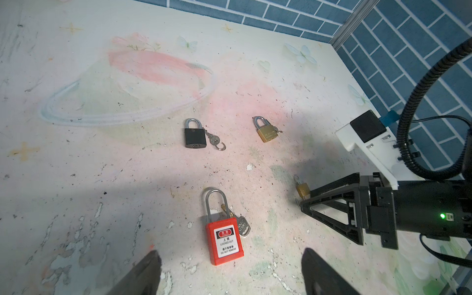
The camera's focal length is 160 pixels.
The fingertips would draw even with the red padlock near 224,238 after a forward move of 83 millimetres.
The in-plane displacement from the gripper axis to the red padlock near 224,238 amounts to 4 millimetres left and 85 millimetres down.
